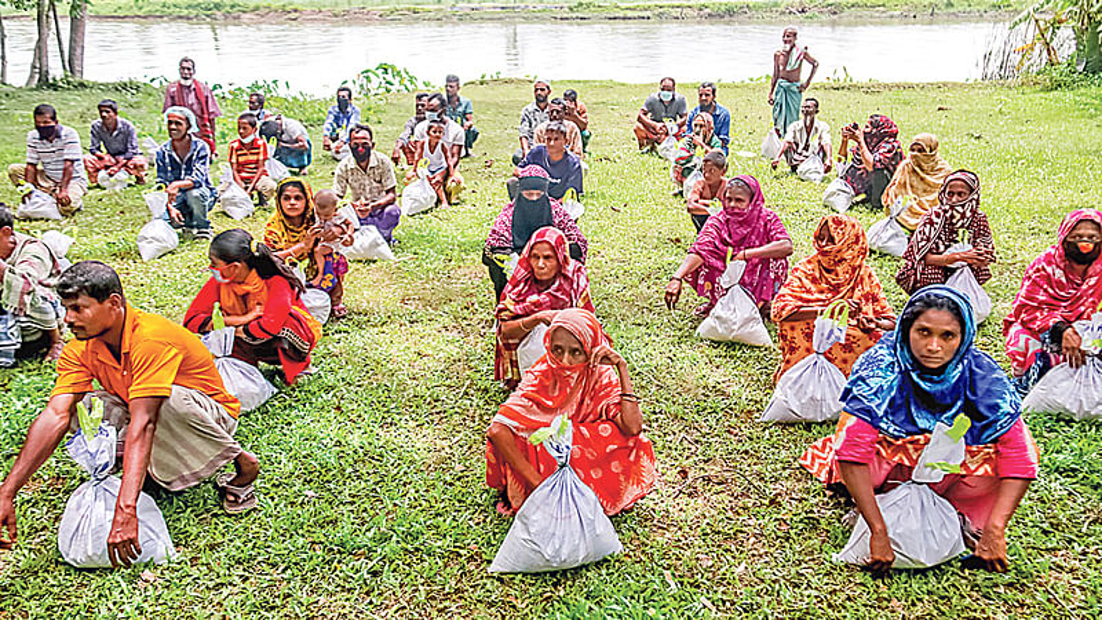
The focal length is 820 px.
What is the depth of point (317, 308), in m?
6.16
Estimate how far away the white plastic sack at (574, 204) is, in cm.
818.4
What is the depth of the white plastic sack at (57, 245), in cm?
630.1
